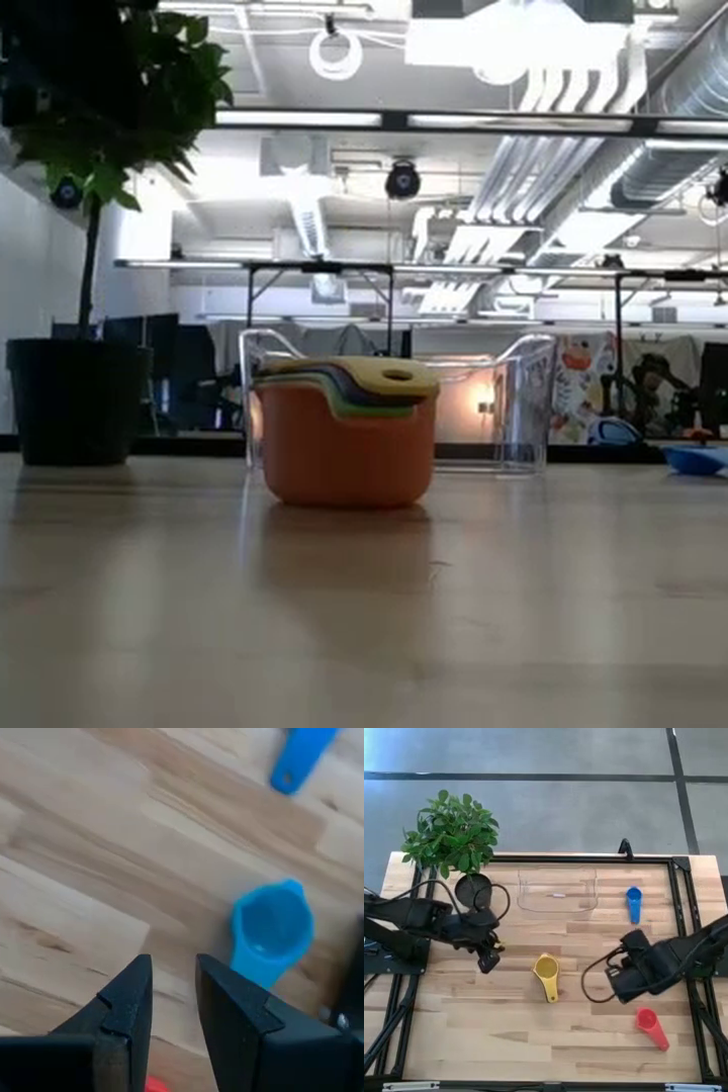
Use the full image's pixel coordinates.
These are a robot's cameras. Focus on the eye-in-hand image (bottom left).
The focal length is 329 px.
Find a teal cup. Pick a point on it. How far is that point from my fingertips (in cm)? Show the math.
Where the fingertips would meet: at (178, 967), depth ≈ 10.9 cm
Teal cup: at (271, 931), depth ≈ 30.2 cm
Ahead = object depth - fingertip depth = 30.2 - 10.9 = 19.3 cm
Right of the fingertips ≈ 10.5 cm
Down from the fingertips ≈ 0.0 cm
Straight-line distance = √(ahead² + right² + down²) = √(19.3² + 10.5² + 0.0²) = 22.0 cm
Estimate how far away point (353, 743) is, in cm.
31.9
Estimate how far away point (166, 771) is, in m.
0.300
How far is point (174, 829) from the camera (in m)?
0.300
